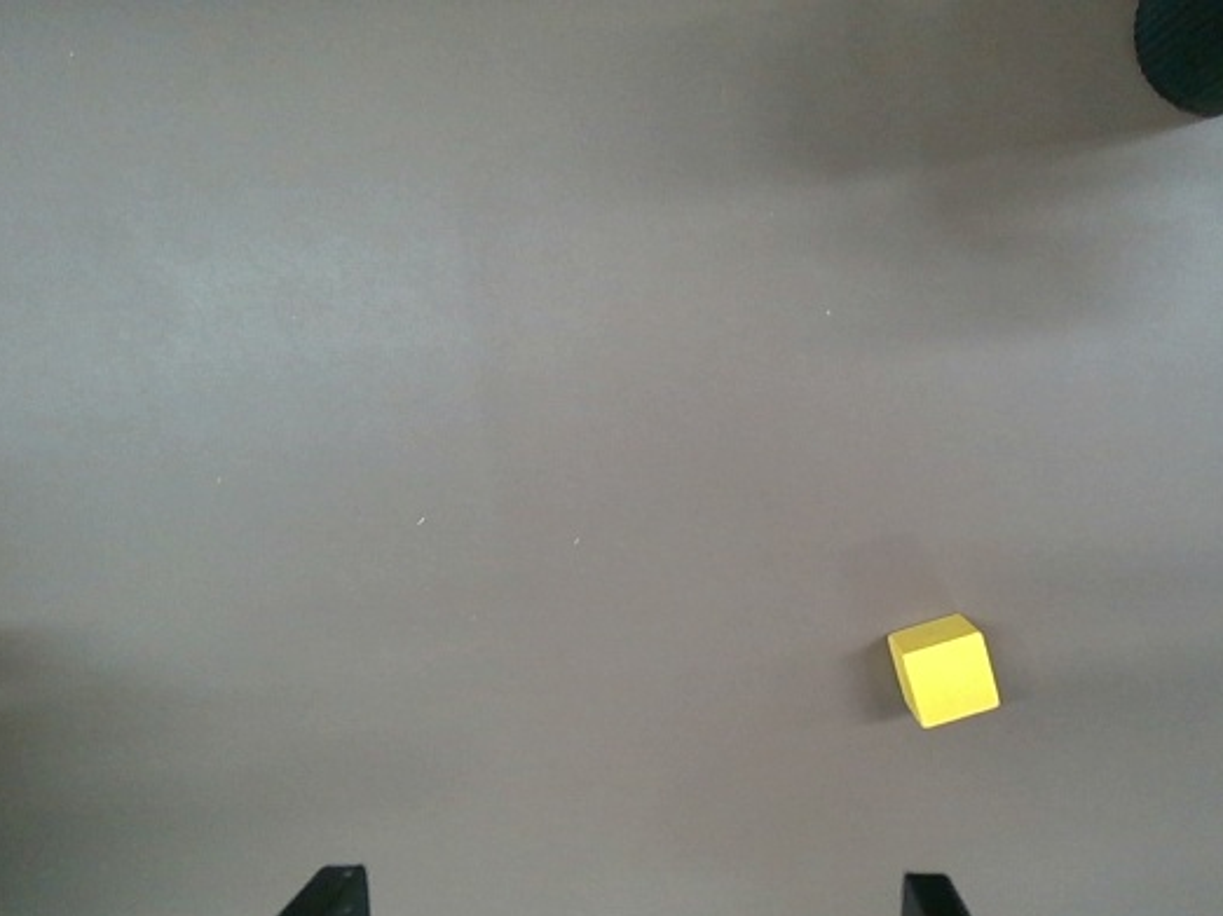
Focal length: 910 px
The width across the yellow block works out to five centimetres.
